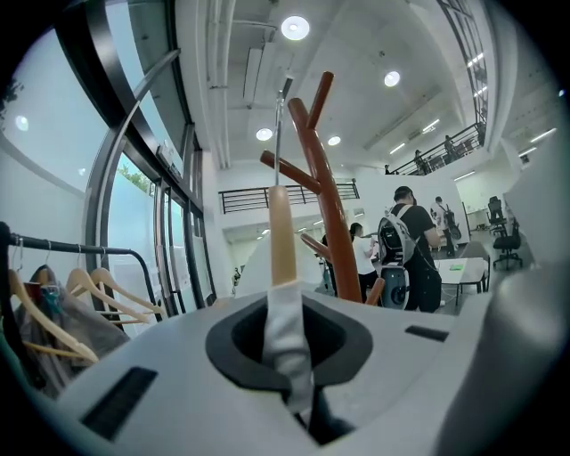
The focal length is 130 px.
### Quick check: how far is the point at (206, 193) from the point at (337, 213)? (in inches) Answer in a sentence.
A straight line from the point at (206, 193) to the point at (337, 213) would be 143.1 inches long.

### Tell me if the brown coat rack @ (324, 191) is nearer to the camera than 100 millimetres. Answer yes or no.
no

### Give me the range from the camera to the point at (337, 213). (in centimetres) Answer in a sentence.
The camera is separated from the point at (337, 213) by 17.7 centimetres.

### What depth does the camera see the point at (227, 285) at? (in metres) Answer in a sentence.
The distance between the lens and the point at (227, 285) is 2.936 metres.

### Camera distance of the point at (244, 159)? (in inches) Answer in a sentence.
The camera sees the point at (244, 159) at a depth of 190.5 inches.

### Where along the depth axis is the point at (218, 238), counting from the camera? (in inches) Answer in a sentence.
From the lens, the point at (218, 238) is about 125.9 inches away.

